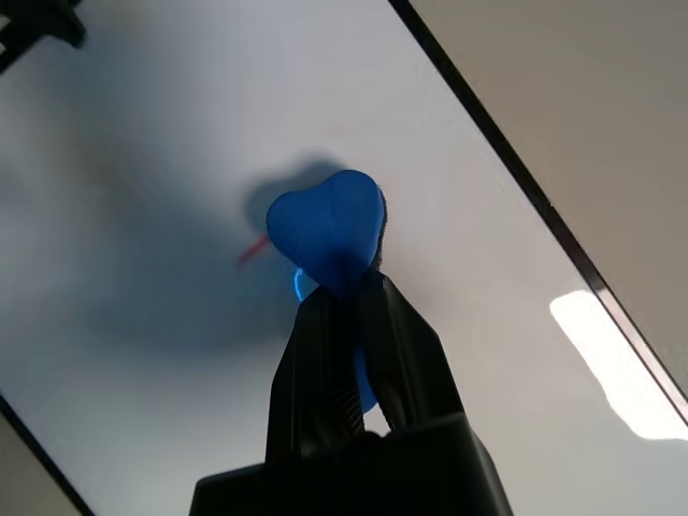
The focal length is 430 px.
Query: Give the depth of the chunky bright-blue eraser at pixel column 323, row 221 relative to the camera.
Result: 12.8 centimetres.
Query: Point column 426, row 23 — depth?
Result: 13.8 centimetres.
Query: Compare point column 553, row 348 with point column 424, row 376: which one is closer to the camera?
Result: Point column 424, row 376.
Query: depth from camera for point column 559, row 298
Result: 15.1 centimetres.
